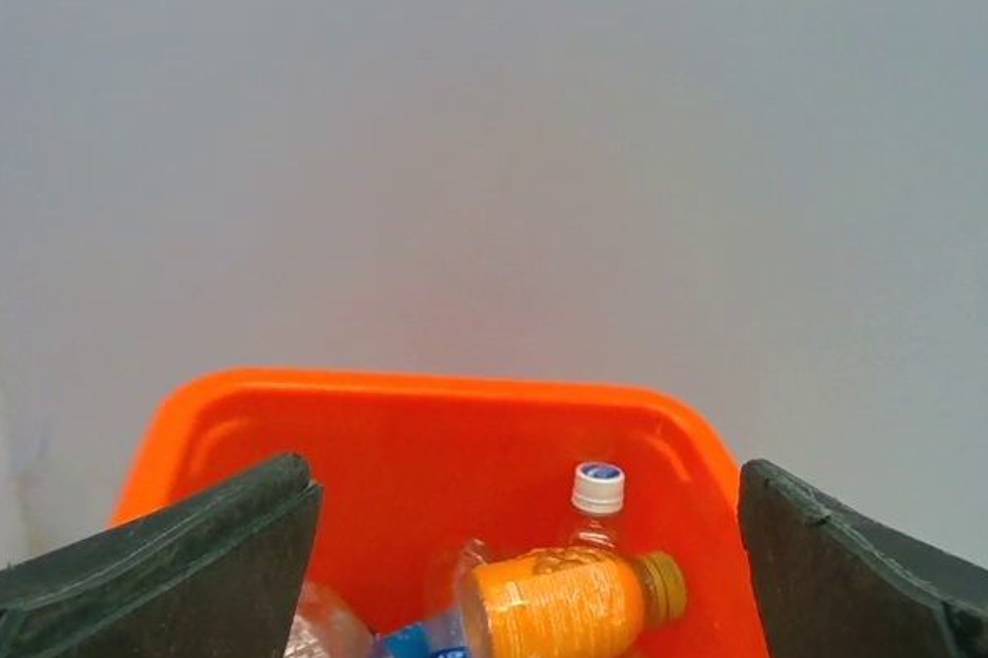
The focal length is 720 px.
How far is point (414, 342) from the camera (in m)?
0.558
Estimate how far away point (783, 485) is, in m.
0.122
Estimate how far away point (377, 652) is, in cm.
42.3
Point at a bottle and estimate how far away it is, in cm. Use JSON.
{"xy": [558, 605], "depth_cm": 36.5}
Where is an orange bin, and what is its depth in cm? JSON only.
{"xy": [440, 455], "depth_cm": 41.9}
